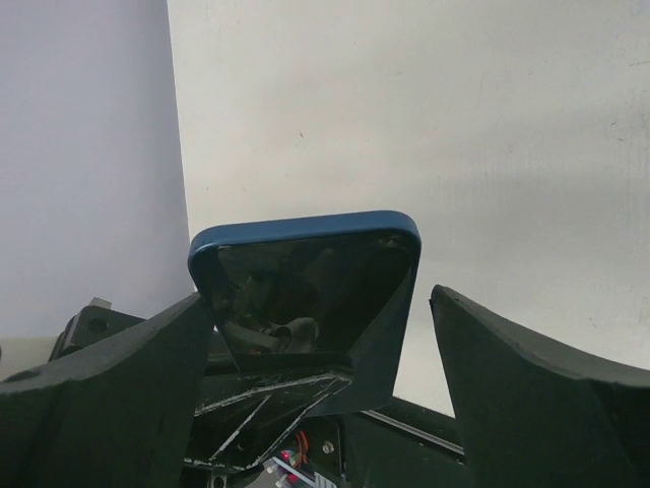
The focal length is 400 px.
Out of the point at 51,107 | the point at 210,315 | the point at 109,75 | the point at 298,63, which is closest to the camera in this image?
the point at 210,315

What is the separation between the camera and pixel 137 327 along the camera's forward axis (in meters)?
0.105

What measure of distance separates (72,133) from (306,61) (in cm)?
41.1

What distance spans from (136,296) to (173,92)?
0.370 metres

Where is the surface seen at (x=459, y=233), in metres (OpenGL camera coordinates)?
(0.110, 0.013, -0.325)

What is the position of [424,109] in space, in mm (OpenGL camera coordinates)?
(83, 118, -334)

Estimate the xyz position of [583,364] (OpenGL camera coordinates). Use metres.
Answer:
(0.050, -0.022, -0.076)

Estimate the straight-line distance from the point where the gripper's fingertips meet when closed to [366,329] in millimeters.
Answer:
23

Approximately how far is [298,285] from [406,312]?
0.150 ft

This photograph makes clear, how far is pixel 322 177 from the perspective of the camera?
428 millimetres

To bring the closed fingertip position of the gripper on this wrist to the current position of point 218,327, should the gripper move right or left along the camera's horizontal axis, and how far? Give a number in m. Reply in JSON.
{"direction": "left", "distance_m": 0.038}

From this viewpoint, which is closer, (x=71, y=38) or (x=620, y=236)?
(x=620, y=236)

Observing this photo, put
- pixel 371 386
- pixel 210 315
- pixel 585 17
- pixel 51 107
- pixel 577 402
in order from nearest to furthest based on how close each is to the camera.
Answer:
pixel 577 402 → pixel 210 315 → pixel 371 386 → pixel 585 17 → pixel 51 107

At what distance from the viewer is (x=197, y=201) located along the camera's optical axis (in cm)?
62.9

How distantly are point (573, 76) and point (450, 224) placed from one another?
0.131 metres

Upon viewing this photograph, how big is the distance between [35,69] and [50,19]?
0.263 feet

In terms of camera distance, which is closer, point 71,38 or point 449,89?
point 449,89

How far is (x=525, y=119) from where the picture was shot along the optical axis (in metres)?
0.279

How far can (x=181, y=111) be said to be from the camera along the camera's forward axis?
63.4 cm

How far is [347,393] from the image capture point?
0.647 feet

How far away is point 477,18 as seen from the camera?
29.3 centimetres

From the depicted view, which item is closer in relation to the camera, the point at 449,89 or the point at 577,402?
the point at 577,402

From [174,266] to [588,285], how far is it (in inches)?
25.63

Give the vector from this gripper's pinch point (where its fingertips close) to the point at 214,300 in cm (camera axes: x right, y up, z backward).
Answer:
(-3.6, 0.1, 1.7)

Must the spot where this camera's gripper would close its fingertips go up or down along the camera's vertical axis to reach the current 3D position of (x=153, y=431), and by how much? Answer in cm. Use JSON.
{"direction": "down", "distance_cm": 2.7}

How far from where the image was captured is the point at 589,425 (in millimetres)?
61

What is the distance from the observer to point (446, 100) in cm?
31.9
